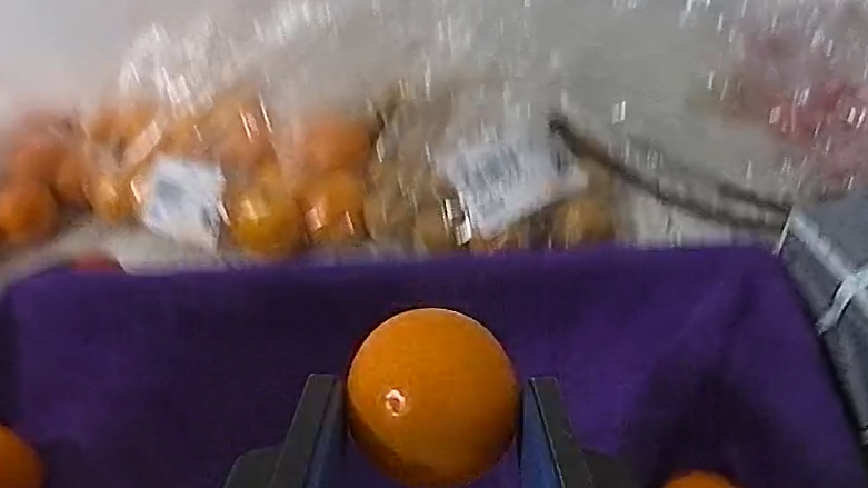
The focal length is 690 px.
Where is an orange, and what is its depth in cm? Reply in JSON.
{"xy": [428, 387], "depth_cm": 10.8}
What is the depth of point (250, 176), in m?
0.310
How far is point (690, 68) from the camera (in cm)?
29.2
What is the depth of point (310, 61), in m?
0.333
